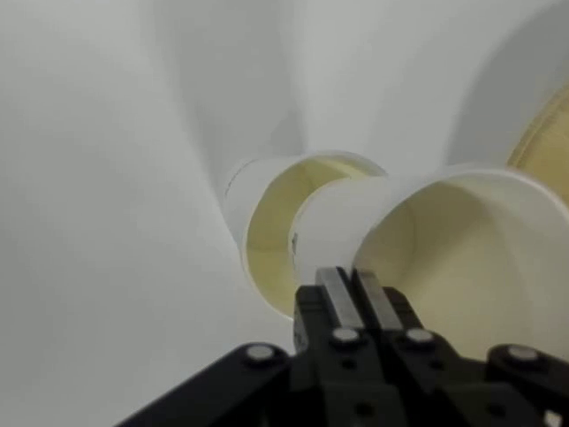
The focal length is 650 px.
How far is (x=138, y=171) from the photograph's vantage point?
1.106 ft

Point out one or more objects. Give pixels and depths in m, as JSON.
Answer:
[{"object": "white paper cup", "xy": [480, 269], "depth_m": 0.224}]

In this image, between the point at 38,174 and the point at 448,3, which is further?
the point at 448,3

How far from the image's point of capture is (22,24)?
30.5cm

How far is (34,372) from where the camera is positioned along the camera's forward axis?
1.114 feet

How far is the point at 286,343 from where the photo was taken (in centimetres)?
38.6

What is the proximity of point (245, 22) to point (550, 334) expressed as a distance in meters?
0.219

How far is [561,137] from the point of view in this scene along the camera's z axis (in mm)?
413

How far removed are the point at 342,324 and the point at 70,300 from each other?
0.236 m

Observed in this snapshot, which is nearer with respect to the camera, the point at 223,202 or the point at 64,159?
the point at 64,159

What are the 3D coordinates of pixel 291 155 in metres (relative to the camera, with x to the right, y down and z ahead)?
(0.003, -0.032, 0.363)

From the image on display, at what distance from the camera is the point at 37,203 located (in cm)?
32.3

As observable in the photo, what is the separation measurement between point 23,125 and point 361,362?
25.1 centimetres

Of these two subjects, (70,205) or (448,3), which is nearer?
(70,205)

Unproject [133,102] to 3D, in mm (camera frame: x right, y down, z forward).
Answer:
(-77, -57, 329)

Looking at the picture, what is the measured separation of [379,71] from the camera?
14.59 inches

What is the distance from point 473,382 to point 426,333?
0.018 m

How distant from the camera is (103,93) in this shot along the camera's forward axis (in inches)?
12.75
